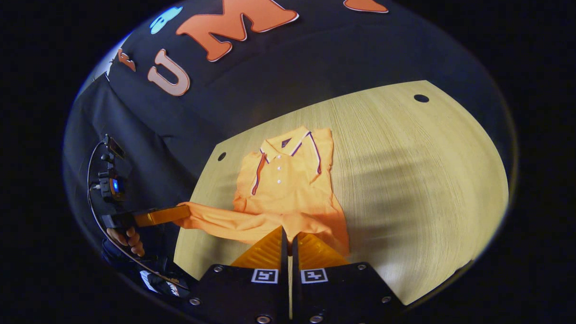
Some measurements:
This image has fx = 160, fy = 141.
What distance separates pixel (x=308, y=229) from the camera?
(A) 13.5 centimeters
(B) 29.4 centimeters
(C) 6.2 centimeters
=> (A) 13.5 centimeters
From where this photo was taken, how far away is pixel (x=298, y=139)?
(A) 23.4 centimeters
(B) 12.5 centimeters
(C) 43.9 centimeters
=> (C) 43.9 centimeters
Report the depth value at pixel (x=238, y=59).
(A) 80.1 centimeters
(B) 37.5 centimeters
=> (B) 37.5 centimeters
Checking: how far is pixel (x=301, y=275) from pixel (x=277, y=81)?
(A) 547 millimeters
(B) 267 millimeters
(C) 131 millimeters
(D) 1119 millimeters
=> (A) 547 millimeters
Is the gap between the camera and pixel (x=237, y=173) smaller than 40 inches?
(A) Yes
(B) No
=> (A) Yes
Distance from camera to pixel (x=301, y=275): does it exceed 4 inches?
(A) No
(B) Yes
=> (A) No
